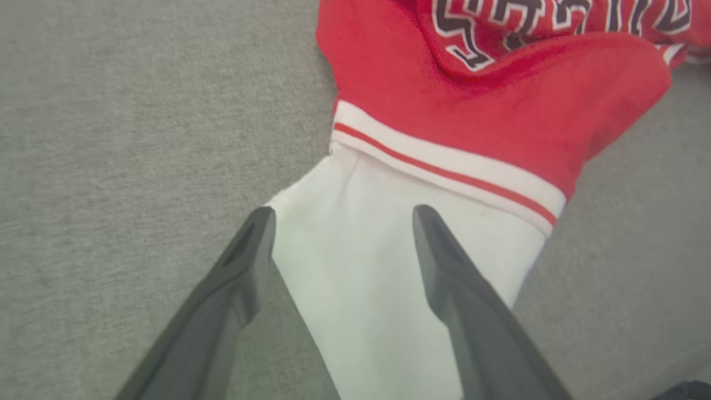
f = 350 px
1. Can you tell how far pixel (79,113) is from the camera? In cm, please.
Estimated at 15.5 cm.
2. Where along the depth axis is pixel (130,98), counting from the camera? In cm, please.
The camera is 16.0 cm from pixel (130,98).
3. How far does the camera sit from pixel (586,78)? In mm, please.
Roughly 153 mm from the viewpoint.
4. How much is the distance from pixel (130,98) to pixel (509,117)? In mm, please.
About 175 mm, straight-line.
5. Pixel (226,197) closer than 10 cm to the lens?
no
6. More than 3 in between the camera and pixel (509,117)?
yes
